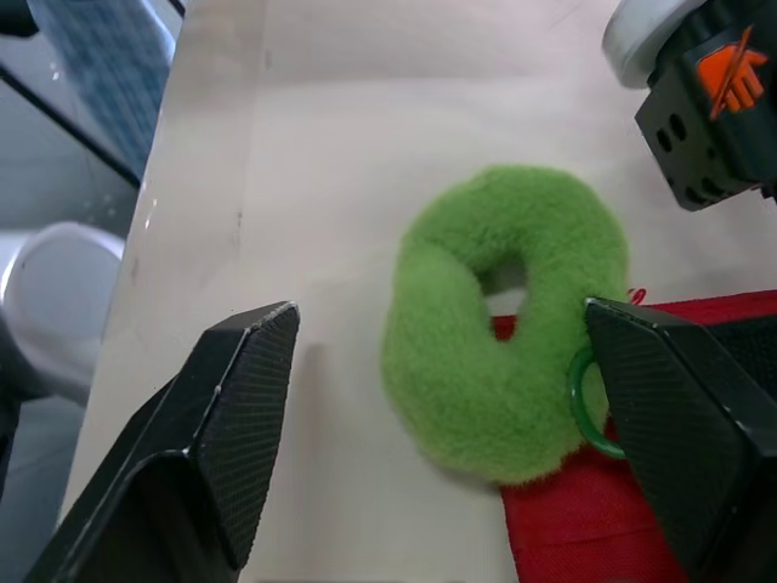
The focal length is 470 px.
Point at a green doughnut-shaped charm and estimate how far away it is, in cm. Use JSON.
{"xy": [481, 401], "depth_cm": 10.1}
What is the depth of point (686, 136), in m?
0.105
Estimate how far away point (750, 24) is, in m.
0.093
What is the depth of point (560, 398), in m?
0.099
